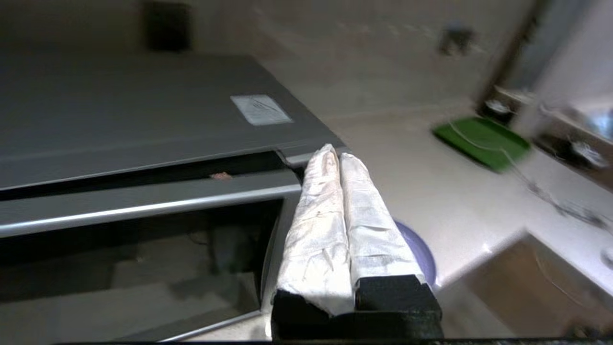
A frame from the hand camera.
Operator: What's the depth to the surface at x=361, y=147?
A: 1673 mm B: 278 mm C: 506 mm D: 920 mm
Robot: D
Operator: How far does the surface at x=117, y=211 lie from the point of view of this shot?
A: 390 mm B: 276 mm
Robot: B
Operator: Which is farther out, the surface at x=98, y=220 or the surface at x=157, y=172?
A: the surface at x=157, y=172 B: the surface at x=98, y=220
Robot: A
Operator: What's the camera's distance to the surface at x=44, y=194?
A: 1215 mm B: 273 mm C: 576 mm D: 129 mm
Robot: B
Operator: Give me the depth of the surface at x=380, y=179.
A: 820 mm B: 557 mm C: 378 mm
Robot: A
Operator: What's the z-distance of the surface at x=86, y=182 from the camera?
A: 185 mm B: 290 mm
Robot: B
